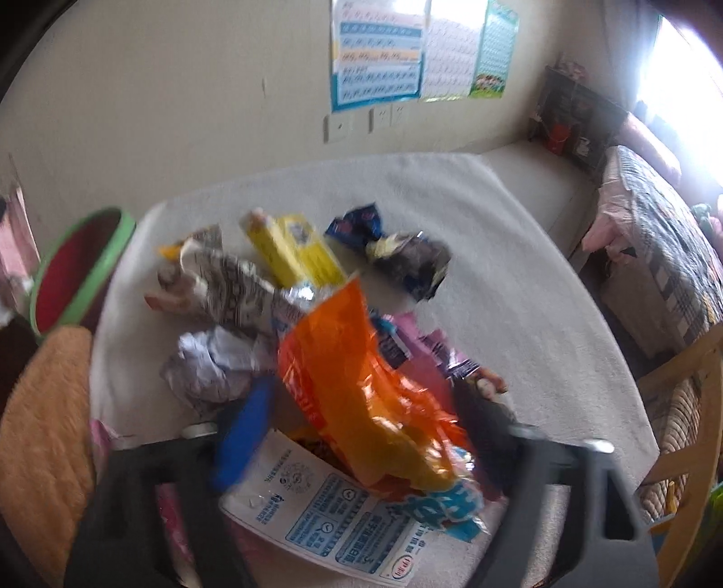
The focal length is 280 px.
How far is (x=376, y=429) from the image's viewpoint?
96 mm

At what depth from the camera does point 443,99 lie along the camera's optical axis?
86.7 centimetres

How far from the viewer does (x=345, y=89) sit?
0.608 metres

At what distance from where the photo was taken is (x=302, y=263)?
208 mm

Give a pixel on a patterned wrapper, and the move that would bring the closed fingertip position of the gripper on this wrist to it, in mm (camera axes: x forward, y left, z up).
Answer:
(225,284), offset (47, 95, 51)

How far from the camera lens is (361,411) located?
9.9cm

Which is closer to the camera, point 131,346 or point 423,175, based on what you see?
point 131,346

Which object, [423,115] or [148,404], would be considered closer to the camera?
[148,404]

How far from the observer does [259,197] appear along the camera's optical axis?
31.4cm

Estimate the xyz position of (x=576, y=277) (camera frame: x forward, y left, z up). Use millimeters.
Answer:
(264, -260, 34)

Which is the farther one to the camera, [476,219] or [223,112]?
[223,112]

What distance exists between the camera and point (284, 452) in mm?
106

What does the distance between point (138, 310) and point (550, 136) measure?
8.493ft

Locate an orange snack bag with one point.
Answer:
(357,375)

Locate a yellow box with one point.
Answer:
(293,249)

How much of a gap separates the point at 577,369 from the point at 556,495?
0.390ft

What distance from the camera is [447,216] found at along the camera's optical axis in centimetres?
30.3

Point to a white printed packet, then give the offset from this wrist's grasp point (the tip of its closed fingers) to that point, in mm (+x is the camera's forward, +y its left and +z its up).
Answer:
[325,511], offset (-30, 17, -55)

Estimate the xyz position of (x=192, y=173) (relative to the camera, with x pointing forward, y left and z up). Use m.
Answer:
(0.506, 0.391, 0.303)

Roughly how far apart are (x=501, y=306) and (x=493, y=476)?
0.645 feet

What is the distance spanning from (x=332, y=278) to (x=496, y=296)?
154mm

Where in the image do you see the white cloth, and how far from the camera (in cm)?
[497,253], 27.4 cm
